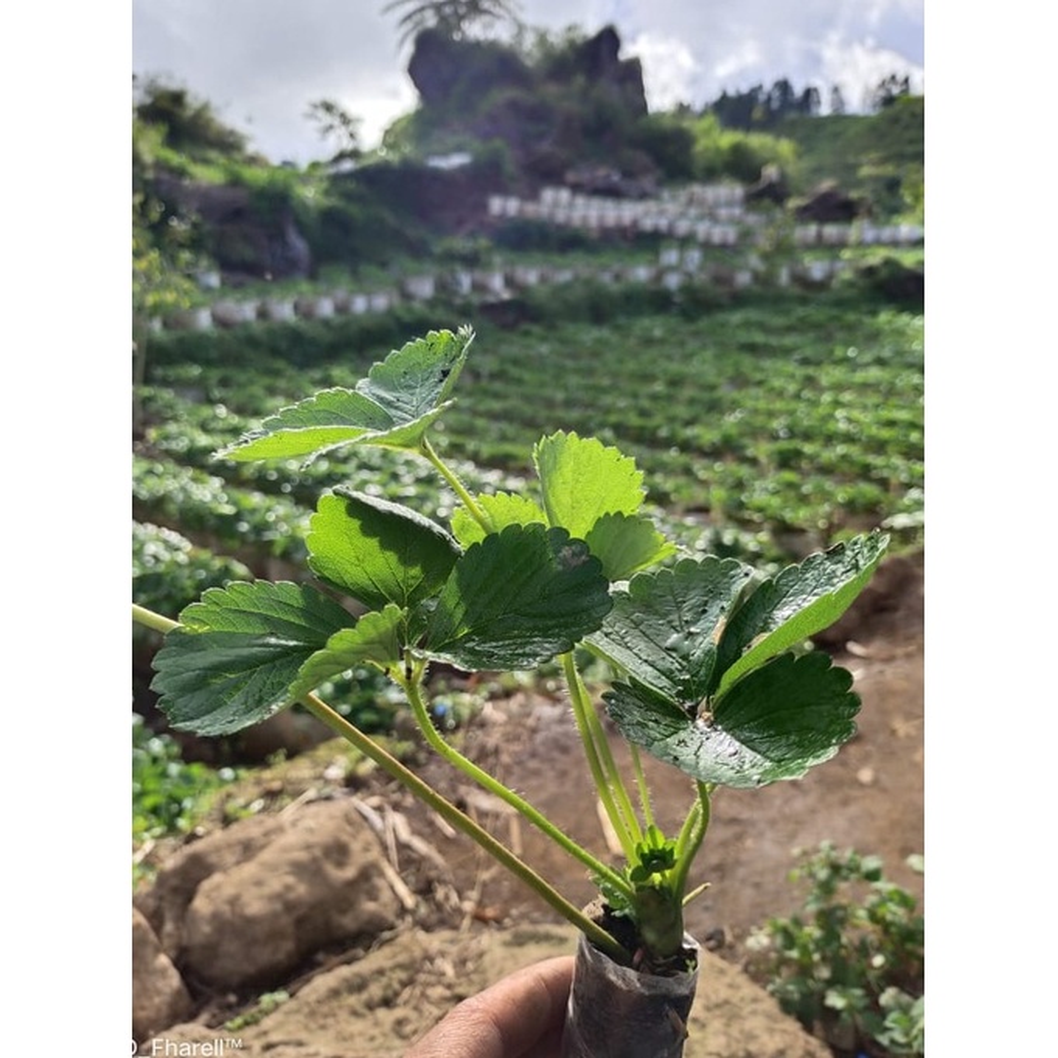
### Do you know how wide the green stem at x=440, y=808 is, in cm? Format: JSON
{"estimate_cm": 0.4}

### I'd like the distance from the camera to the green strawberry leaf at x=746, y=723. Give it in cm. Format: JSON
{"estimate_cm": 44.0}

